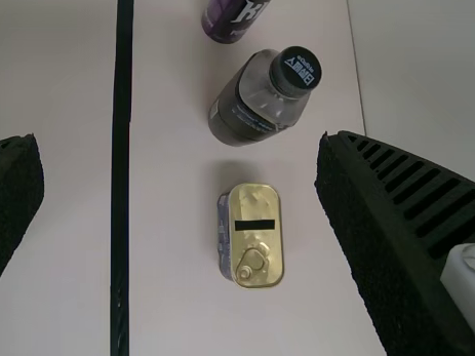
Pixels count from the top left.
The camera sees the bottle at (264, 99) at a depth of 0.347 m.
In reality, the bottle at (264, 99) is 0.068 m wide.
